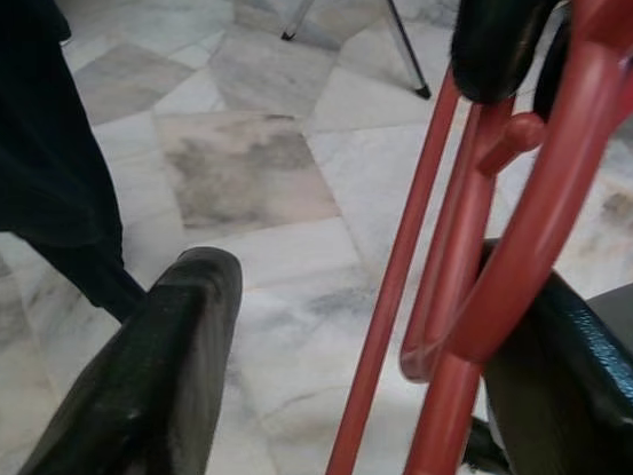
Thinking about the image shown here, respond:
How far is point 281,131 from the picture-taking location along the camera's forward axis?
41.44 inches

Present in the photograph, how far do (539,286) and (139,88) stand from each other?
123.7 cm

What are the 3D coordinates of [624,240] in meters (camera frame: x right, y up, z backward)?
(0.607, -0.007, -0.900)

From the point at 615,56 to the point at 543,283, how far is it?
35 mm

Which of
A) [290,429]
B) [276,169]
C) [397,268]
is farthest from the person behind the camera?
[276,169]

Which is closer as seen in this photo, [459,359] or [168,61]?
[459,359]

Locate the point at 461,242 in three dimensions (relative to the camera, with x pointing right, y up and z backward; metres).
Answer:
(0.026, -0.001, -0.083)

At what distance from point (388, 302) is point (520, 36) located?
0.295ft

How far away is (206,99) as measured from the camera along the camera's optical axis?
3.659 feet

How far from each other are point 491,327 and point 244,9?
4.529 feet

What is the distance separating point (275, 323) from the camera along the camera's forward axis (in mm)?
837

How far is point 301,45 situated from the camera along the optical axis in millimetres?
1188

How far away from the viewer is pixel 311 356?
805mm

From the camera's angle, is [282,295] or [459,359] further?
[282,295]

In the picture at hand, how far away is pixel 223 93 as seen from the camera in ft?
3.68

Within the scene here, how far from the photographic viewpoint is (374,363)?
153mm

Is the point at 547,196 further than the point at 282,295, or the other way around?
the point at 282,295

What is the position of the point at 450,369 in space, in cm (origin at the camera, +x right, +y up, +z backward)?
(2.1, -2.0, -7.0)

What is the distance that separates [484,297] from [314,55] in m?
1.20

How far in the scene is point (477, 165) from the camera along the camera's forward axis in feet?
0.28

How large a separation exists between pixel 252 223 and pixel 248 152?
0.603 ft

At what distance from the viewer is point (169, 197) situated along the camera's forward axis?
3.225 feet

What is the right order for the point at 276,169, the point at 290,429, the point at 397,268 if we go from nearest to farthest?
the point at 397,268 < the point at 290,429 < the point at 276,169
